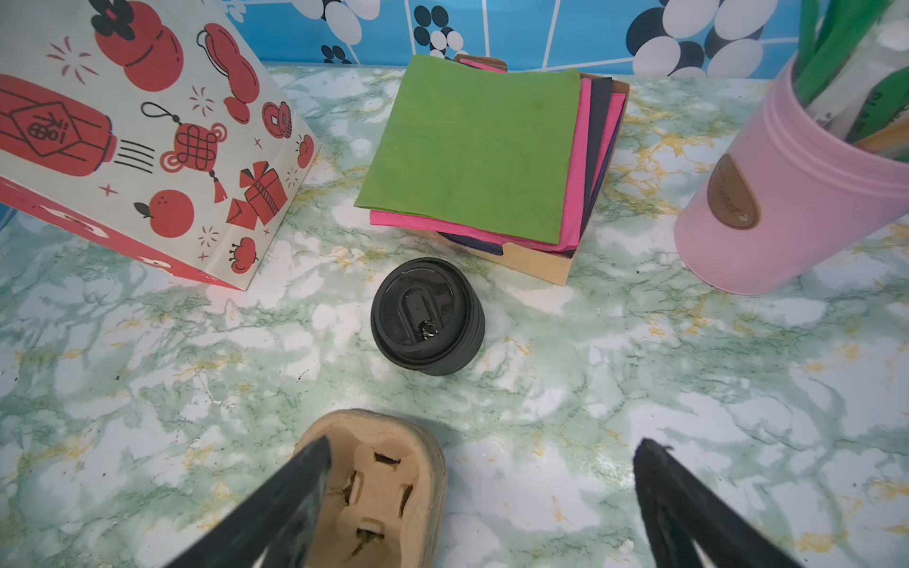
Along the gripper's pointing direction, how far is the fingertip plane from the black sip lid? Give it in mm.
146 mm

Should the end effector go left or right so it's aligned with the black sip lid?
Left

